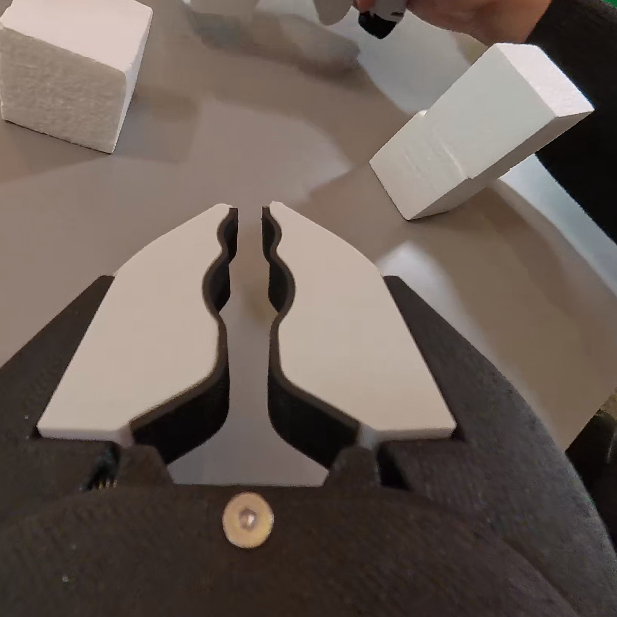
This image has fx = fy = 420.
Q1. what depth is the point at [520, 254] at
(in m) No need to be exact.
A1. 0.32

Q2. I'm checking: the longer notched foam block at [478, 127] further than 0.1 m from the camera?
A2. Yes

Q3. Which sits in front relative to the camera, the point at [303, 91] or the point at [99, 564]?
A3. point at [99, 564]

